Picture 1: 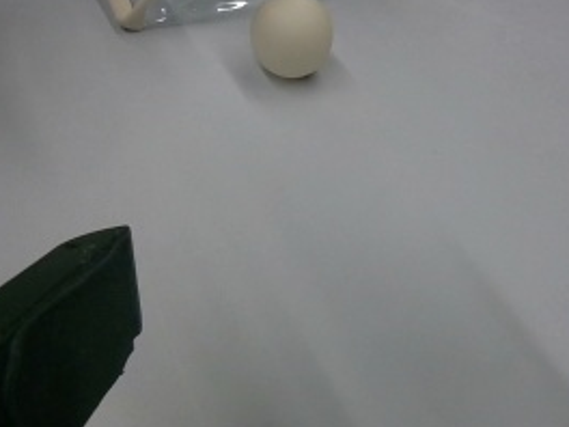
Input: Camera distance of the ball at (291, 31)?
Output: about 21.1 cm
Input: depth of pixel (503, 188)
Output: about 20.7 cm
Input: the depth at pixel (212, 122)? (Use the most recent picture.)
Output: about 21.9 cm
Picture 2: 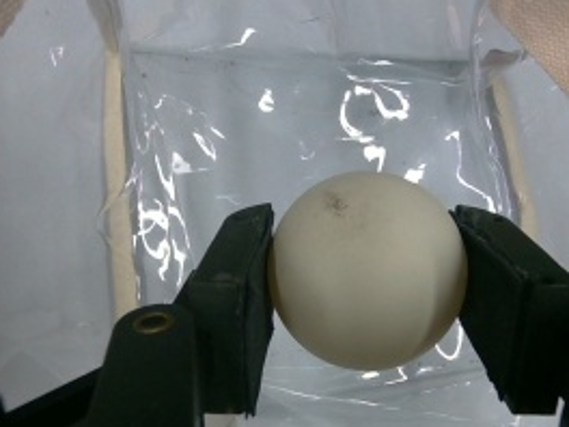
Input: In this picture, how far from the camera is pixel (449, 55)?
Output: about 30.8 cm
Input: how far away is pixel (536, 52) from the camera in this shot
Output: about 17.4 cm
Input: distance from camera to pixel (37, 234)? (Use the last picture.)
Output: about 25.1 cm
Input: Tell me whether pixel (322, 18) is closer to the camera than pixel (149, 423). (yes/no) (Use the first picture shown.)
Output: no
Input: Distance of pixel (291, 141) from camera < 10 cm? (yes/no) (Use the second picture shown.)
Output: no
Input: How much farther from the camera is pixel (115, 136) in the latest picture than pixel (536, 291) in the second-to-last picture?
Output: 8.3 cm
